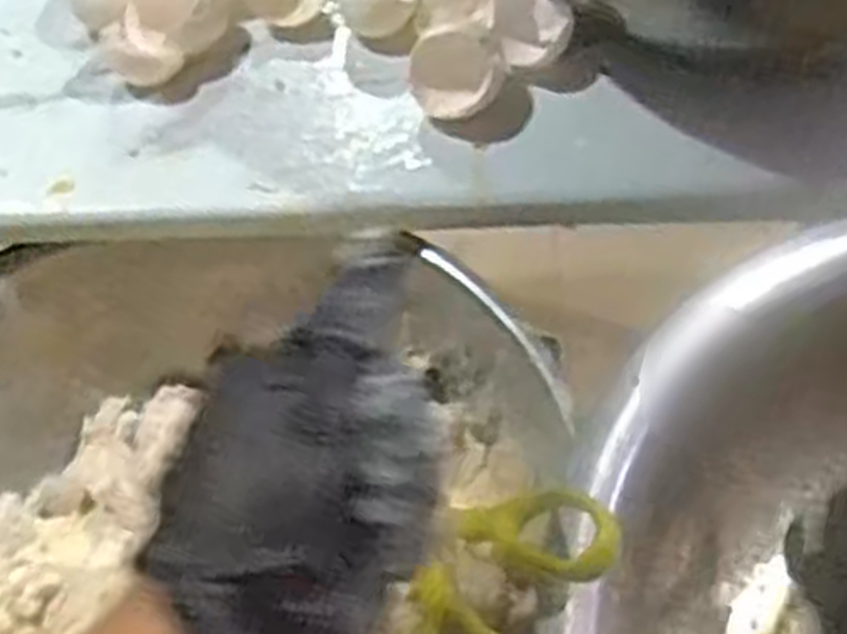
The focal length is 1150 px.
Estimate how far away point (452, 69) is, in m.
0.491
